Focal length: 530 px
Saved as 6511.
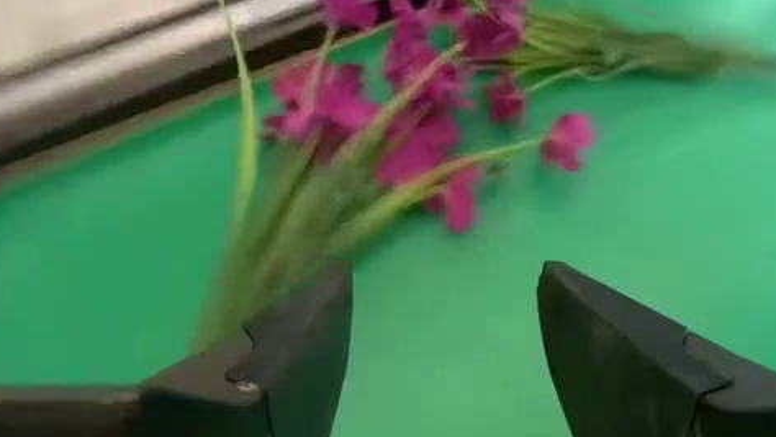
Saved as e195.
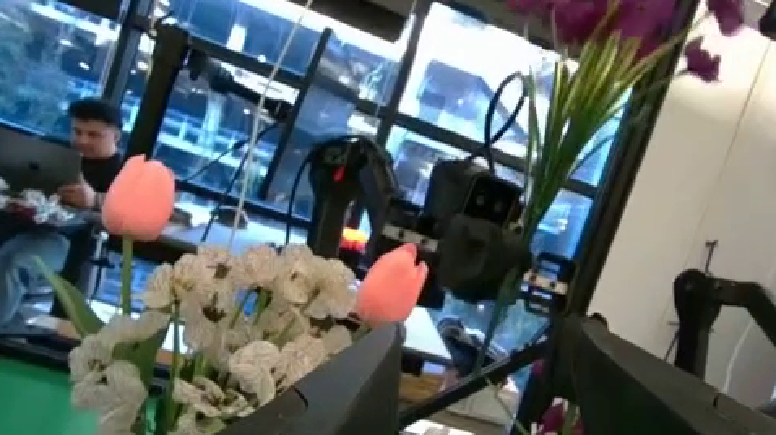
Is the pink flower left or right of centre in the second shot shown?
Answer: Left
